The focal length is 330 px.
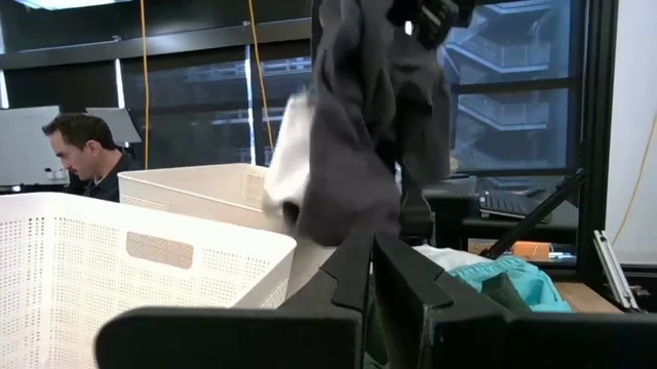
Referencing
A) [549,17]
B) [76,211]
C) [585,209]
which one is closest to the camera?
[76,211]

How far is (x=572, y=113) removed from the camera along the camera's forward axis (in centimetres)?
249.1

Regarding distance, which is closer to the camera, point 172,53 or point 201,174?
point 201,174

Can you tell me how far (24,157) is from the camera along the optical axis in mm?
2841

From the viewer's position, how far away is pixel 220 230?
31.4 cm

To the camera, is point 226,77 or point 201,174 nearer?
point 201,174

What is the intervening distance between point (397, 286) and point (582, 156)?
77.1 centimetres

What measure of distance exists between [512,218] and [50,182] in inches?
137.02

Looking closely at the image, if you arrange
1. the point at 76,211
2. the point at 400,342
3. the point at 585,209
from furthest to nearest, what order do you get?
the point at 585,209 > the point at 76,211 > the point at 400,342

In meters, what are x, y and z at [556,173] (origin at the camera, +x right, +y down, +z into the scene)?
(1.751, -0.114, 2.556)

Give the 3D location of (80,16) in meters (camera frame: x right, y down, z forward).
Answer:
(-2.293, -1.572, 3.009)

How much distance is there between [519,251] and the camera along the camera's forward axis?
84.4 centimetres

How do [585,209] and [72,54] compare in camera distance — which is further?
[72,54]

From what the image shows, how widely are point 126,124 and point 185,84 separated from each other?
1.932 ft

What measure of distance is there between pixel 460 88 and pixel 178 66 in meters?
2.393

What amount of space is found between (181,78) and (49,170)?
136.9 cm

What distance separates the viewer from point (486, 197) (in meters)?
1.100

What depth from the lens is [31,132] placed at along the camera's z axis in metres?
2.829

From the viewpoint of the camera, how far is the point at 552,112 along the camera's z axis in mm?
2511

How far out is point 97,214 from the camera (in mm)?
352

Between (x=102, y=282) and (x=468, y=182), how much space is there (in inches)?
43.46

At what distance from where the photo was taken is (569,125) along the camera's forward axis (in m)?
2.503

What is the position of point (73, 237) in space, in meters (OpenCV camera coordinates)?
(-0.282, 0.053, 0.359)
